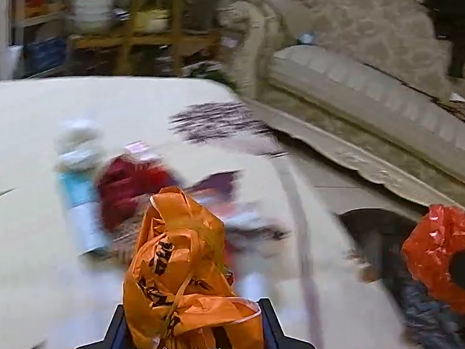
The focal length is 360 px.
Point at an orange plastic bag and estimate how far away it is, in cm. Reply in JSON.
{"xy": [195, 335], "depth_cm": 9.3}
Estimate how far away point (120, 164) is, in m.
0.25
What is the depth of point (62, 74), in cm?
137.4
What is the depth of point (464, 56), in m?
1.37
